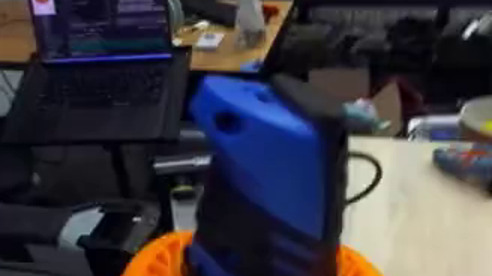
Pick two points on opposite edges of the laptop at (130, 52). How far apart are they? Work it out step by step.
Real size ≈ 33.6 cm
Endpoints: (36, 52), (188, 52)
Size in pixels = 188 − 36 = 152 px
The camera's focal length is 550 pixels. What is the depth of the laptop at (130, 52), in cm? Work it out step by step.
Depth = focal length × real size ÷ size in pixels = 550 × 33.6 ÷ 152 = 121.6 cm
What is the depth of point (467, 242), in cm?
75.7
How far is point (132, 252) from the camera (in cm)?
48.4
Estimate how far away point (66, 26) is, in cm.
119.3
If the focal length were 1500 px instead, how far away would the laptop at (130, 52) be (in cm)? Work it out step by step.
Depth = focal length × real size ÷ size in pixels = 1500 × 33.6 ÷ 152 = 331.6 cm
